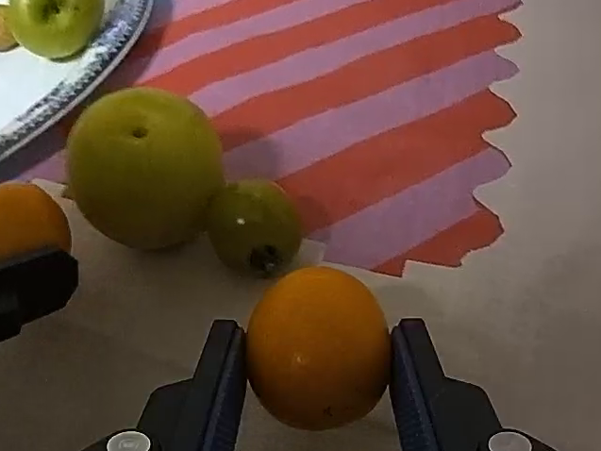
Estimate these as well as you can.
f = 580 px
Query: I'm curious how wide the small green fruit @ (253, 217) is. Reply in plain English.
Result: About 2.8 cm, judging by the image.
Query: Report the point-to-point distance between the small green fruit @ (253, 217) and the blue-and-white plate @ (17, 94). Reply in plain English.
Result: Somewhere around 16.6 cm.
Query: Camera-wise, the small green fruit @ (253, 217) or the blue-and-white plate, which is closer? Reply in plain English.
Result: The small green fruit sits closer.
